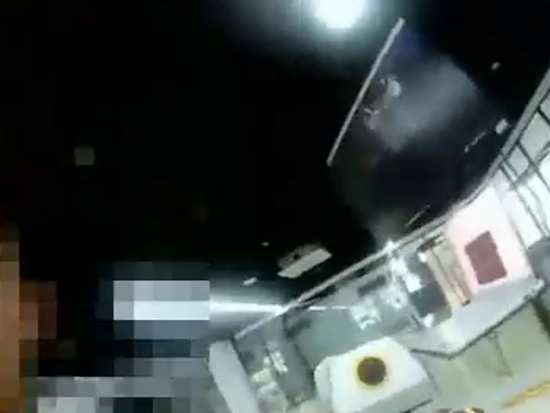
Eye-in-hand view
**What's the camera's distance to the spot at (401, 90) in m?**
0.73 m

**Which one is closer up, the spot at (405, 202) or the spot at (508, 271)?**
the spot at (508, 271)

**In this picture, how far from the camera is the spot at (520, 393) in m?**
0.37 m

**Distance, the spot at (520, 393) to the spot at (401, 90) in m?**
0.70 m

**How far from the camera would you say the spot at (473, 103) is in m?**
0.55 m

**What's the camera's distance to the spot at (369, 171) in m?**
0.96 m

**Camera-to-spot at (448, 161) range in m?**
0.67 m

